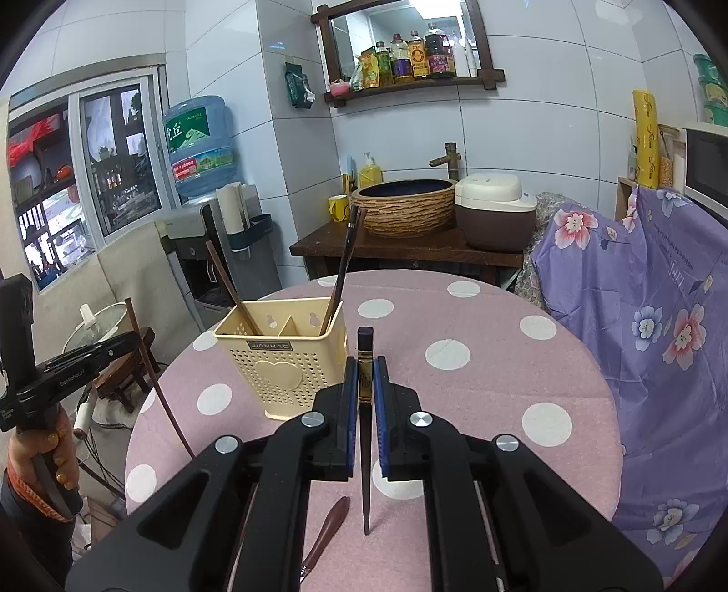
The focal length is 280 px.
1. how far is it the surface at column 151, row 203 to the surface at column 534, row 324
About 1390 mm
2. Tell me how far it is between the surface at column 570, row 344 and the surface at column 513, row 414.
About 181 mm
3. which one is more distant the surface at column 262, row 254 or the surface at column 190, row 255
The surface at column 262, row 254
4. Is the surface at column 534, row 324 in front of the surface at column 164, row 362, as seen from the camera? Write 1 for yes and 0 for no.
1
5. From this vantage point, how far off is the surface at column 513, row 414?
About 294 mm
